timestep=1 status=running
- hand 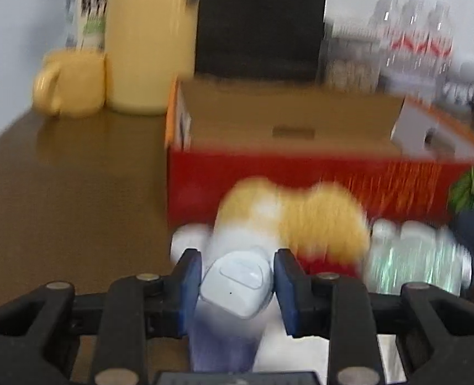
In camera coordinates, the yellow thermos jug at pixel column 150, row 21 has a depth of 20.7 inches.
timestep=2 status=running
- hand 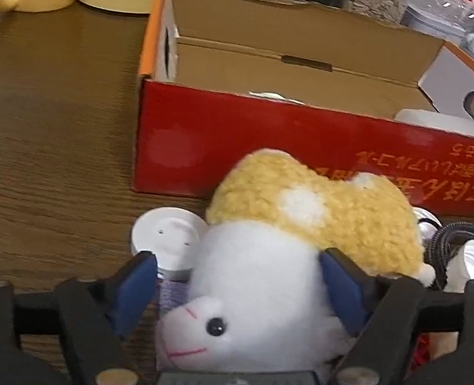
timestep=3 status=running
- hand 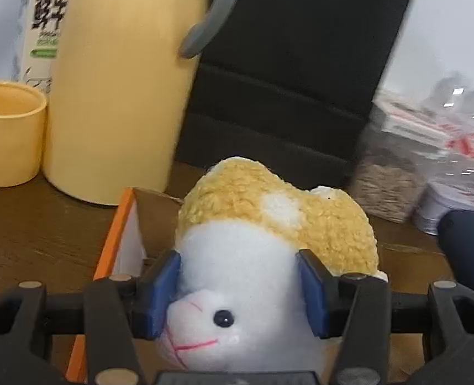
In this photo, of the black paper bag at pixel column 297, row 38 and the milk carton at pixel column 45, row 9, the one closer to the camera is the milk carton.
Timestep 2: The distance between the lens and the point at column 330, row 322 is 5.2 inches.
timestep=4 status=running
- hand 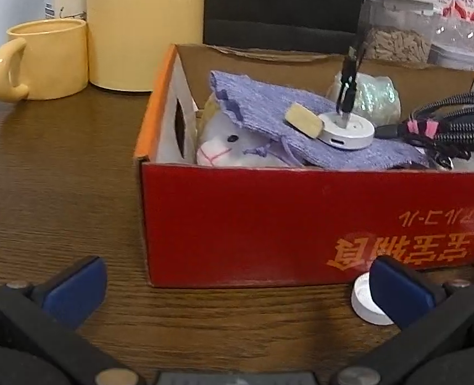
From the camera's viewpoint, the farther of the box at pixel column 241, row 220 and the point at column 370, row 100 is the point at column 370, row 100.
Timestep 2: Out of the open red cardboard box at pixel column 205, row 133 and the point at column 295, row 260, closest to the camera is the point at column 295, row 260.
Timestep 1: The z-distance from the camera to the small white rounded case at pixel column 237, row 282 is 5.0 inches.
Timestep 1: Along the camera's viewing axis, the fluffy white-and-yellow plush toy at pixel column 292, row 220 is 10.0 inches out.
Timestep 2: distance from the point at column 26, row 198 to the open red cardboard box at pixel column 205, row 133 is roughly 4.1 inches
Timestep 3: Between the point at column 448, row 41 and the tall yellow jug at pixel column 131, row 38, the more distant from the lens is the point at column 448, row 41.
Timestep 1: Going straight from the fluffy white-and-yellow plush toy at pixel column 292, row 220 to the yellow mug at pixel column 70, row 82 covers 16.4 inches.
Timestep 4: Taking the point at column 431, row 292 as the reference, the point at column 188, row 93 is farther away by 10.1 inches.
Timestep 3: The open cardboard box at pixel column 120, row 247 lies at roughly 9.9 inches from the camera.
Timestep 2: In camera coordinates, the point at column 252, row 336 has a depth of 4.9 inches.
